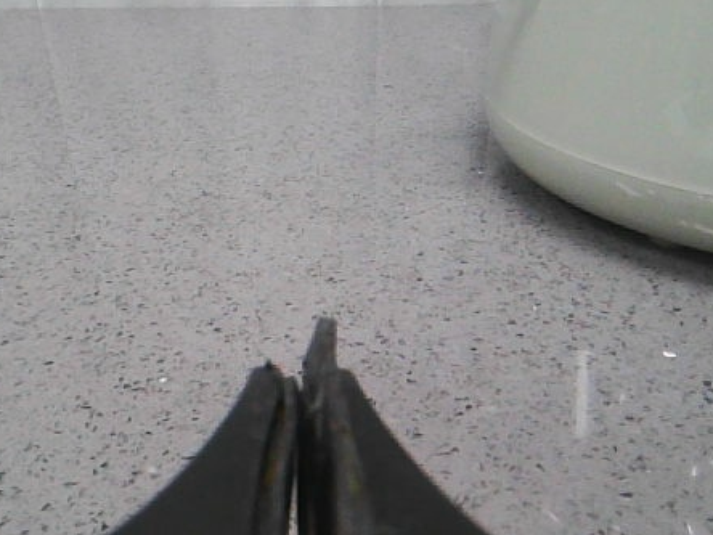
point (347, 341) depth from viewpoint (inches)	10
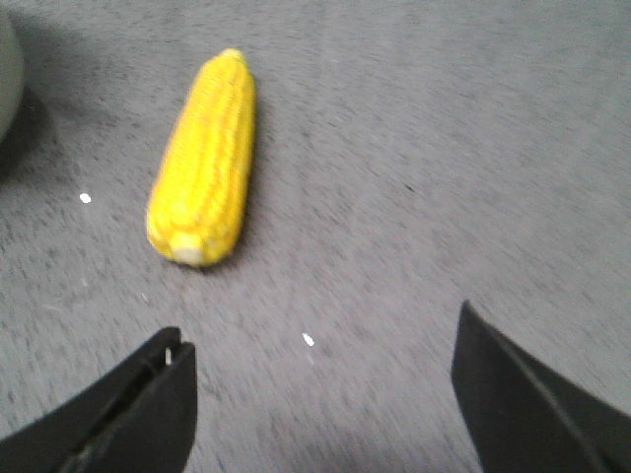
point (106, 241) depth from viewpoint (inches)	11
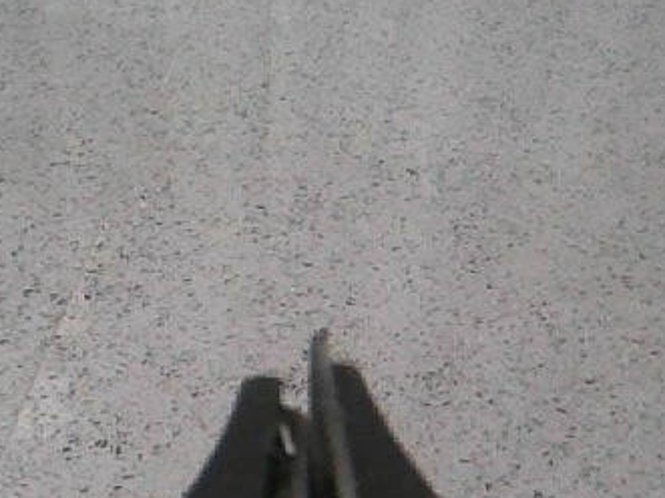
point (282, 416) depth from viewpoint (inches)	4
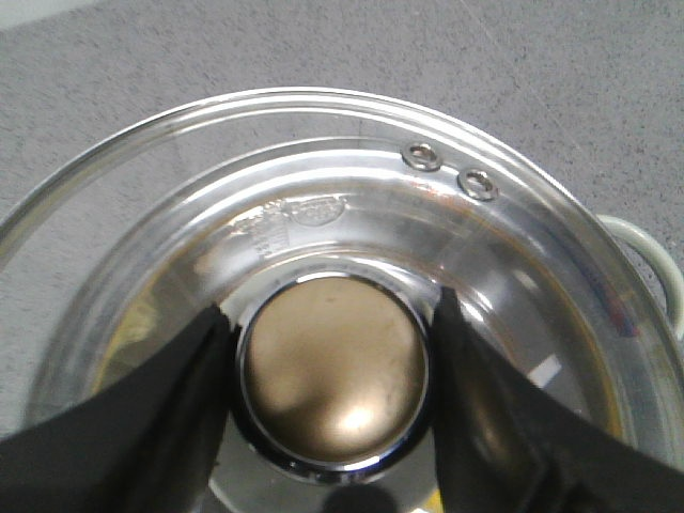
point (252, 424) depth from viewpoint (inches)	4
